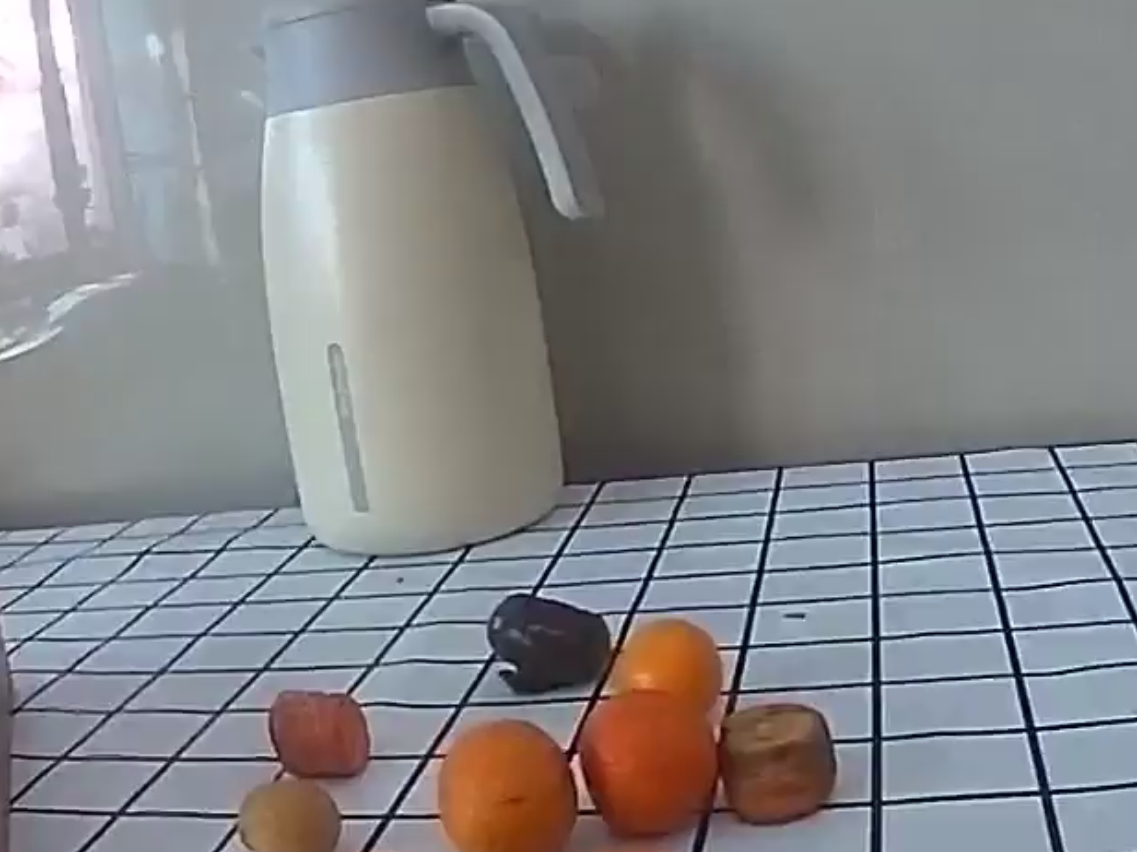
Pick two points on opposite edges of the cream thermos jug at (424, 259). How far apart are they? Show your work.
Real size: about 12.8 cm
Opposite edges: (262, 259), (529, 259)
Size in the image = 529 - 262 = 267 px
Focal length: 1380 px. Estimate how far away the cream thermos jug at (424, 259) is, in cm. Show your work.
Distance from the camera = focal length * real size / size in the image = 1380 * 12.8 / 267 = 66.2 cm
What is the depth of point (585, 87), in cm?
70.7
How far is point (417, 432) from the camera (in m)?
0.636
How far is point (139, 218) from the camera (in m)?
0.791
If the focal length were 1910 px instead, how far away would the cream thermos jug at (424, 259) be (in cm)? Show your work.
Distance from the camera = focal length * real size / size in the image = 1910 * 12.8 / 267 = 91.6 cm
